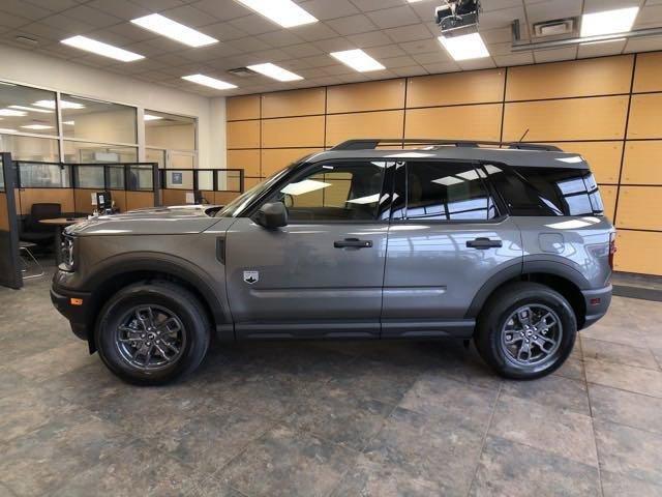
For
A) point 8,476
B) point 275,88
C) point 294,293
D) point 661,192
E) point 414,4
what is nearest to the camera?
point 8,476

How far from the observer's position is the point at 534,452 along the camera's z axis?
207cm

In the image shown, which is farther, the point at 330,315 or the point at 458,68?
the point at 458,68

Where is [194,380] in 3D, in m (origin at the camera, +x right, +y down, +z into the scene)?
(-0.91, 0.88, 2.74)

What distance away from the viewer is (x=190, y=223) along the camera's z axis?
8.51 feet

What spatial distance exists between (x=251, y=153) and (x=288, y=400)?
8266mm

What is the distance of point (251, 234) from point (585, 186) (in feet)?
7.39

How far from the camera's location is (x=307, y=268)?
2.55 meters

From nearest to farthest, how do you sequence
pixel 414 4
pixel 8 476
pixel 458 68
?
pixel 8 476 → pixel 414 4 → pixel 458 68

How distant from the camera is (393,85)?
26.5 feet

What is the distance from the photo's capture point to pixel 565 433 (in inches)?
88.5

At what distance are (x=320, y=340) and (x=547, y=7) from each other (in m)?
4.81

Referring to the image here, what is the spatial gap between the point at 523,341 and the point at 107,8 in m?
6.17

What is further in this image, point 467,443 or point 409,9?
point 409,9

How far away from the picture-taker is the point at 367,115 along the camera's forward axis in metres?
8.40

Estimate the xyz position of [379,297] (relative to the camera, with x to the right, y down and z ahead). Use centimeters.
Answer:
(31, 31, 262)

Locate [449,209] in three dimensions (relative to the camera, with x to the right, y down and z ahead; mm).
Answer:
(776, -254, 2693)

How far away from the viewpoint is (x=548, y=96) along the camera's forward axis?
6.81 m

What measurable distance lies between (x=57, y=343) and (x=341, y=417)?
2467mm

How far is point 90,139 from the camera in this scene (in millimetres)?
8531

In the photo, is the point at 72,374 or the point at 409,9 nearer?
the point at 72,374

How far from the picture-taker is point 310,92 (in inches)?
354

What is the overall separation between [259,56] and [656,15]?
5565mm
